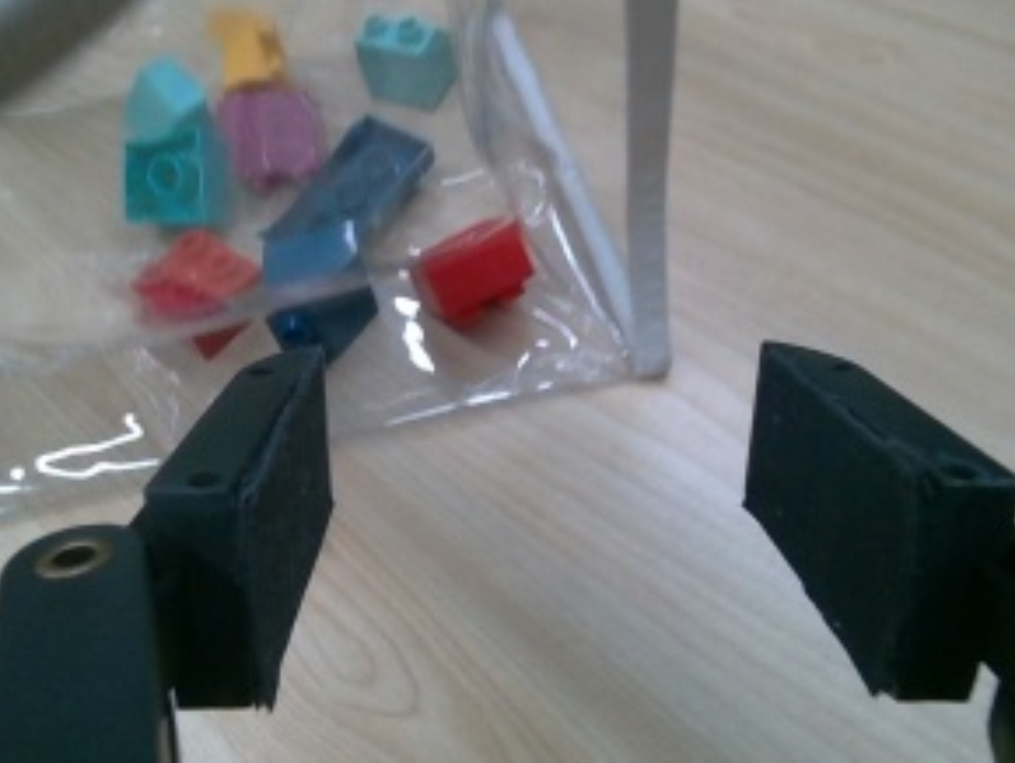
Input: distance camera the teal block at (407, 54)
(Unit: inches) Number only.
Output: 11.4
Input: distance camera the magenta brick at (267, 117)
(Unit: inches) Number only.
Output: 11.0
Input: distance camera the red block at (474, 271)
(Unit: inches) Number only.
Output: 8.9
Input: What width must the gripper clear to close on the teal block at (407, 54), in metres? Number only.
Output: 0.038
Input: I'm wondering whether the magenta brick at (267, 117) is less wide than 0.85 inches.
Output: No
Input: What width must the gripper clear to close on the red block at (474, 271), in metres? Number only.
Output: 0.024
